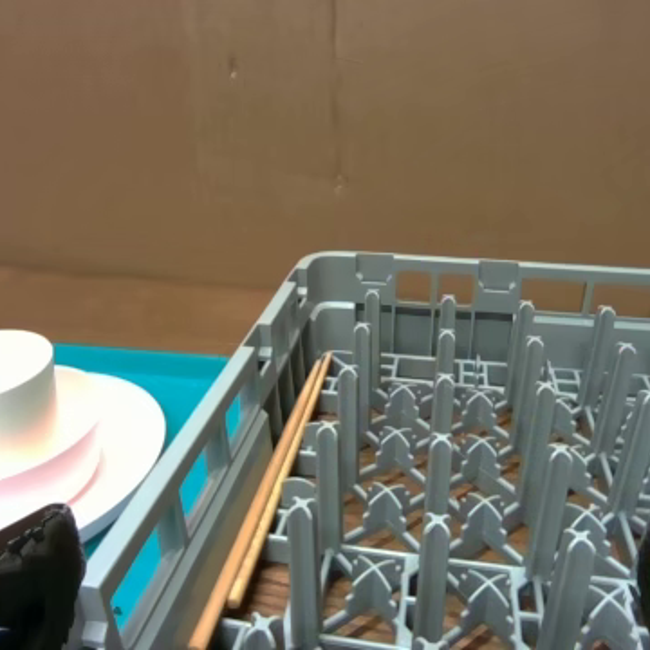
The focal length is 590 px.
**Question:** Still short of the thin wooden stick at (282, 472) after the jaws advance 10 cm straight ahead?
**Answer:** Yes.

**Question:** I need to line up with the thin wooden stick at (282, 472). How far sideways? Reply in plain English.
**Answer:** Just about 4.5 cm to the left.

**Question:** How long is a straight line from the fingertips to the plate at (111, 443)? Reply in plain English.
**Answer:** The fingertips are 32.9 cm from the plate at (111, 443).

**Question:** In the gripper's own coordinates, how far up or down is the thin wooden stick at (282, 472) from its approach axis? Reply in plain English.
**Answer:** The up/down offset of the thin wooden stick at (282, 472) from the tool axis, in the gripper's own frame, is 14.9 cm down.

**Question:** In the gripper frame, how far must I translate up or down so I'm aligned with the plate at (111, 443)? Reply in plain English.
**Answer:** In the tool frame, the vertical correction needed to align with the plate at (111, 443) is 15.7 cm down.

